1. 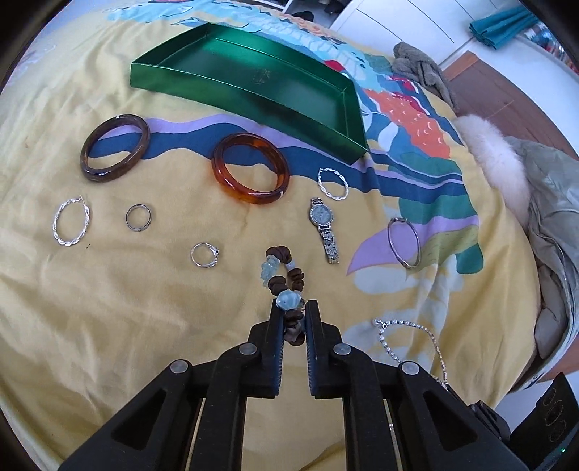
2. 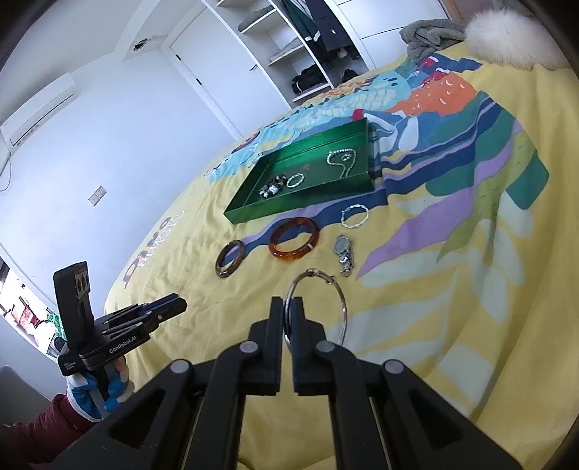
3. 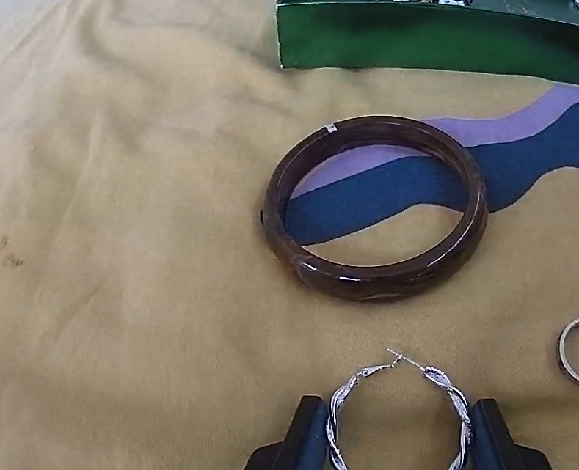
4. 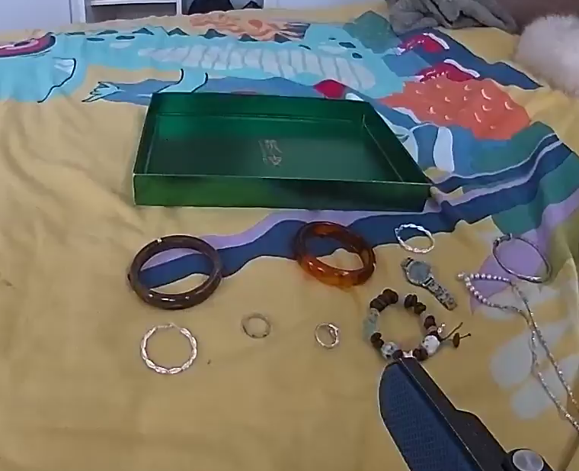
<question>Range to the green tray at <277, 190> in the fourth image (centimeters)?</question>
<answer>roughly 44.8 cm</answer>
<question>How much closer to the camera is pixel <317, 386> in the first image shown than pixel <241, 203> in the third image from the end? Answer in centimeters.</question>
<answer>43.3 cm</answer>
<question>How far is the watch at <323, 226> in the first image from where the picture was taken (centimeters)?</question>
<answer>roughly 20.8 cm</answer>
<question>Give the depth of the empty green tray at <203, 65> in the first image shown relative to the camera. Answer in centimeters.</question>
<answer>roughly 21.2 cm</answer>
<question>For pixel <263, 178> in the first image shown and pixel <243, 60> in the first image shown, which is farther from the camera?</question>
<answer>pixel <243, 60> in the first image shown</answer>
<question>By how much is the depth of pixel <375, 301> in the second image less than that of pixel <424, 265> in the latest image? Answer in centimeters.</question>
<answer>23.3 cm</answer>
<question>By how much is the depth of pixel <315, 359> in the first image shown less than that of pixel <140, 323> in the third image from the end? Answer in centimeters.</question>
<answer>9.8 cm</answer>
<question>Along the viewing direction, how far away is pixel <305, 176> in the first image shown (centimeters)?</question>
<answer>roughly 22.2 cm</answer>
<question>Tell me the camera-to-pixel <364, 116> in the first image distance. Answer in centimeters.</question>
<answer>roughly 32.9 cm</answer>
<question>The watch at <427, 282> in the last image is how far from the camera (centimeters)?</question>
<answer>roughly 40.3 cm</answer>
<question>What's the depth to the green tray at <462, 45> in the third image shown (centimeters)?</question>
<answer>roughly 18.9 cm</answer>
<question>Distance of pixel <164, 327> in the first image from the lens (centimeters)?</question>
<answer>roughly 12.0 cm</answer>
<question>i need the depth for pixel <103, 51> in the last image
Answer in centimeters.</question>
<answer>roughly 84.7 cm</answer>
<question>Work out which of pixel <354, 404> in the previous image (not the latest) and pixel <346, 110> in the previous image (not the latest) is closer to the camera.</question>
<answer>pixel <354, 404> in the previous image (not the latest)</answer>
